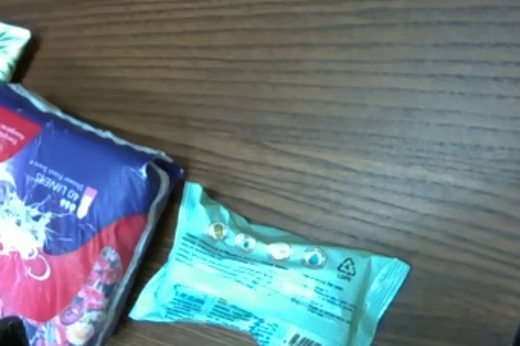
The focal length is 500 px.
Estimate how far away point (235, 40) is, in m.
0.31
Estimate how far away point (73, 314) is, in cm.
25.7
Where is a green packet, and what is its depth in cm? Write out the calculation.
Position in the image: (249, 279)
Edge pixels: (176, 242), (370, 343)
Span in pixels = √((370 - 176)² + (343 - 242)²) = 219 px
Physical span ≈ 11.3 cm
Depth = focal length · physical span / span in pixels = 500 · 11.3 / 219 = 25.8 cm
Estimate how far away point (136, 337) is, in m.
0.30
